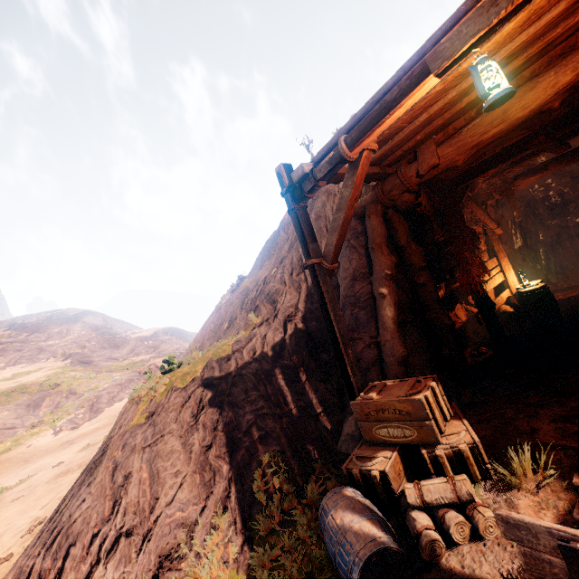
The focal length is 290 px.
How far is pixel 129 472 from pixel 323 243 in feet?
21.4

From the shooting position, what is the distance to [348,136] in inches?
136

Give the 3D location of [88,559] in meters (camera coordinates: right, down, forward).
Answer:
(-2.73, 3.67, 3.93)

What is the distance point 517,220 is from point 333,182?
11.8 m

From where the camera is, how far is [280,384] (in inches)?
236

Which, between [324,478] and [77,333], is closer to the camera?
[324,478]

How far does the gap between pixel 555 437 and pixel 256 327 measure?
5726 millimetres

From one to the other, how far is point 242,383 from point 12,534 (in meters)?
9.16

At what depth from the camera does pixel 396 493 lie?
3430 mm

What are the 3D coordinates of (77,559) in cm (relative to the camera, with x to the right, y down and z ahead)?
(-291, 370, 397)

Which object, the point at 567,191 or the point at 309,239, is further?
the point at 567,191

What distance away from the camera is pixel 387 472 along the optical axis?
135 inches

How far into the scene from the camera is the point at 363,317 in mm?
5570

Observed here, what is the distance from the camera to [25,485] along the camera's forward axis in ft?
45.2

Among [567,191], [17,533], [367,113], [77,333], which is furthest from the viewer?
[77,333]

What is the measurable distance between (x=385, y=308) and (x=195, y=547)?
449cm

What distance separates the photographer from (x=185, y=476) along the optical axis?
15.2 ft

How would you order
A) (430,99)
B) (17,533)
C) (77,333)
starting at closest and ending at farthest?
1. (430,99)
2. (17,533)
3. (77,333)

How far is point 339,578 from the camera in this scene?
10.3 feet

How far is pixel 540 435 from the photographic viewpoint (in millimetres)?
3725

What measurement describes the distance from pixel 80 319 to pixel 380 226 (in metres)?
79.3

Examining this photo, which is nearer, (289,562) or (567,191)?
(289,562)

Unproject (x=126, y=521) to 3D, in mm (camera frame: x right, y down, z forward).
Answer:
(-2373, 3372, 4207)
